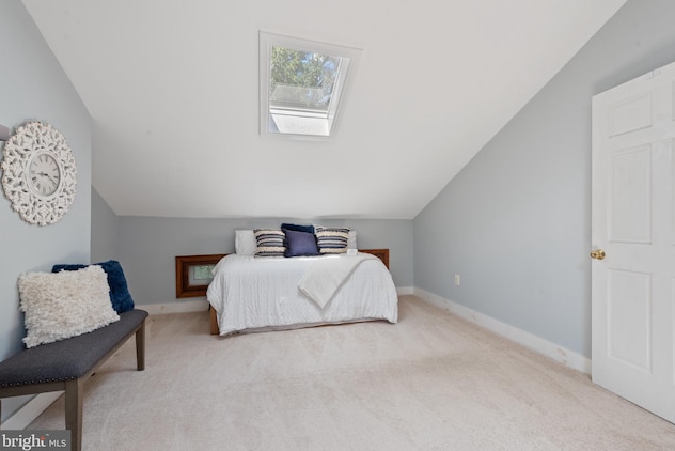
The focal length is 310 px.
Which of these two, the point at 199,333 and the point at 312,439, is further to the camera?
the point at 199,333

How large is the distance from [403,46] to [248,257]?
2.55m

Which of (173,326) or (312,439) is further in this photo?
(173,326)

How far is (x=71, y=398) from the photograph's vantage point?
1.31 metres

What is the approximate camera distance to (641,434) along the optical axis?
59.0 inches

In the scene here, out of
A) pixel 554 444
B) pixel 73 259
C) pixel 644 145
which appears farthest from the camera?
pixel 73 259

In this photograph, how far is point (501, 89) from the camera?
251cm

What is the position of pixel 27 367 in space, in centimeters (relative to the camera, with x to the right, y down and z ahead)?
(-128, 59, 127)

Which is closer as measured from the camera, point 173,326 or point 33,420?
point 33,420

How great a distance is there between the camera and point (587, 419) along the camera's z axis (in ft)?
5.28

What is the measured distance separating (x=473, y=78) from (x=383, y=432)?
250 centimetres

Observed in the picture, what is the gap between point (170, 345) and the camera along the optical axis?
2.62 m

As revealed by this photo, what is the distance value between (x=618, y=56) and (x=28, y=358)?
358cm

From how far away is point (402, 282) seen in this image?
446cm

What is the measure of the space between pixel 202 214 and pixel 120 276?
1.68 metres

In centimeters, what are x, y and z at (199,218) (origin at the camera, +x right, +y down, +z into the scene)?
(-169, -8, 376)

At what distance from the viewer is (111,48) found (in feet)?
6.57

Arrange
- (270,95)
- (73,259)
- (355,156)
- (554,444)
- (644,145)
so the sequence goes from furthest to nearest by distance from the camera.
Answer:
(355,156) > (270,95) > (73,259) > (644,145) > (554,444)

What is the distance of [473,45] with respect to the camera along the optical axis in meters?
2.17

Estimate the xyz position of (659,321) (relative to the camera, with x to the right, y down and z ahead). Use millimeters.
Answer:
(1731, 514, 1647)

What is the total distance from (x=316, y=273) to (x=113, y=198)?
2297mm

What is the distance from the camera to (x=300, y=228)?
386cm

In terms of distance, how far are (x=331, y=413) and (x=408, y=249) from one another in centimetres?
311
